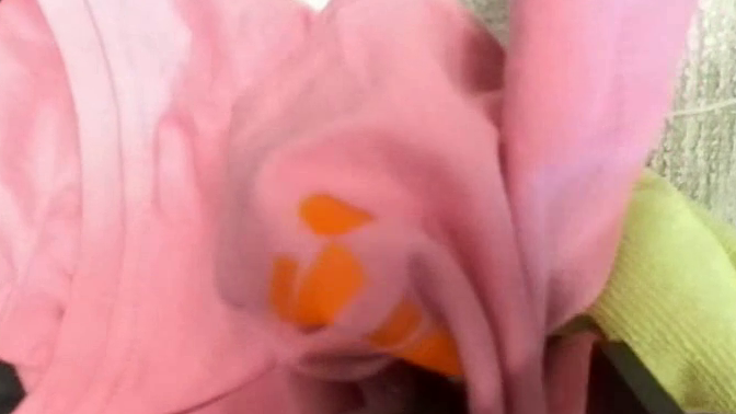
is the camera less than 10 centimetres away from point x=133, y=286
no
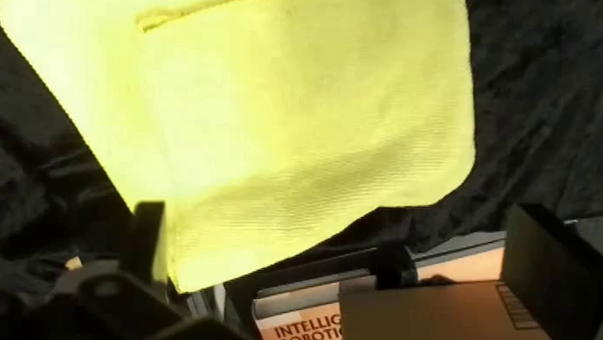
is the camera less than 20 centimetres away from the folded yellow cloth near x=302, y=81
no
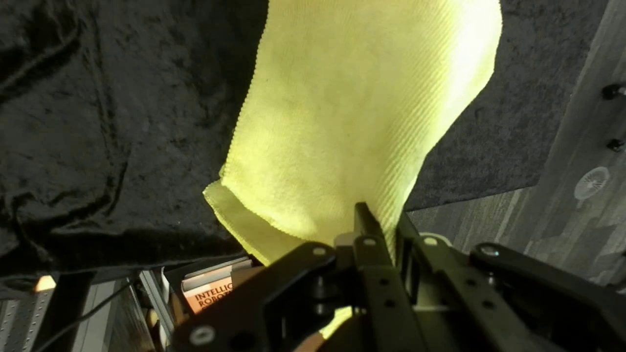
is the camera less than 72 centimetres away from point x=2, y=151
yes
